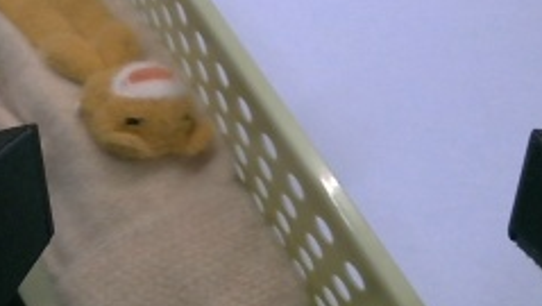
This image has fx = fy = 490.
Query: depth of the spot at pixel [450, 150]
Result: approx. 23.2 cm
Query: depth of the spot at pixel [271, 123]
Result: approx. 14.2 cm
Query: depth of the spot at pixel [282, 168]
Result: approx. 15.0 cm
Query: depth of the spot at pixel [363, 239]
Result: approx. 12.5 cm
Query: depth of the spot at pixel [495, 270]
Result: approx. 20.8 cm
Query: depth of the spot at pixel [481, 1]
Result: approx. 27.6 cm
